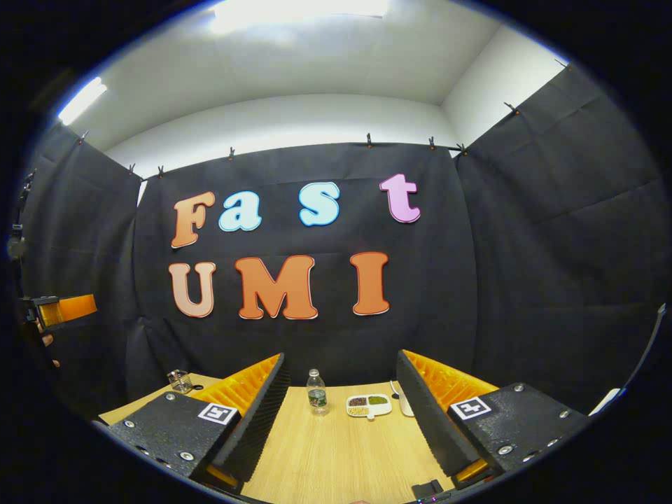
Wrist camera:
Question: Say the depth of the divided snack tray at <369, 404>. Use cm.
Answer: about 63.6 cm

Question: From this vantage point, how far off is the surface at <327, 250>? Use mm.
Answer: about 1009 mm

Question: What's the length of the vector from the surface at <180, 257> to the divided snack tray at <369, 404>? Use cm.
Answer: about 118.5 cm

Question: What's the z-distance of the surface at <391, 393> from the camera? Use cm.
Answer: about 71.3 cm

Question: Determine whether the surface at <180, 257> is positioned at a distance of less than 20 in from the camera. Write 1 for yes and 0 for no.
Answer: 0

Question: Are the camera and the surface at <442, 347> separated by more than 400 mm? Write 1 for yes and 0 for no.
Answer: 1

